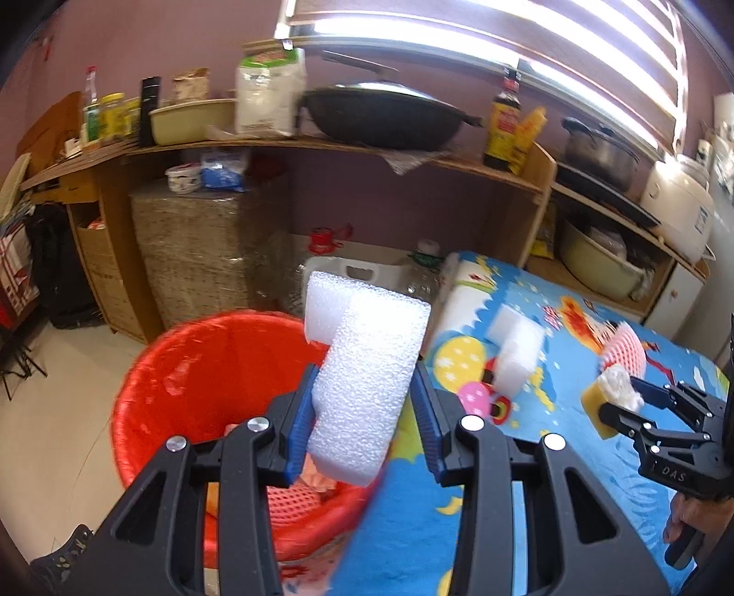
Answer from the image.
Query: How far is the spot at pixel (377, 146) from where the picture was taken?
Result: 17.5 inches
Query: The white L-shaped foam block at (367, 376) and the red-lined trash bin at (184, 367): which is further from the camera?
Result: The red-lined trash bin
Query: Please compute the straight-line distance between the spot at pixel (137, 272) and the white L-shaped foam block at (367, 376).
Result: 36.0 inches
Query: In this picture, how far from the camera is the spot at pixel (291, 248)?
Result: 32.9 inches
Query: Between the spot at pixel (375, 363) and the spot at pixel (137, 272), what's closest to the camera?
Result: The spot at pixel (375, 363)
